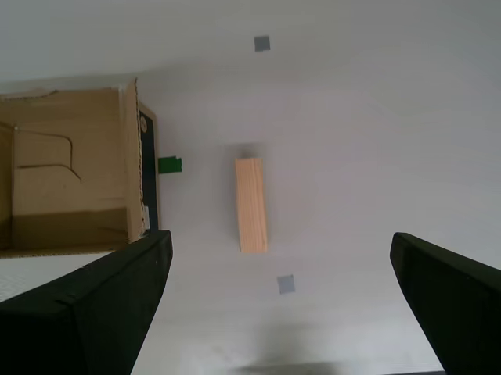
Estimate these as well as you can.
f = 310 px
(1) longest dimension the wooden block
Measure in centimetres. No need to be exact.
Solution: 12
(2) Quick check: width of the wooden block (centimetres)? No need to be exact.
Solution: 4
(3) Camera-to-wooden block range (centimetres)? No need to be exact.
Solution: 40
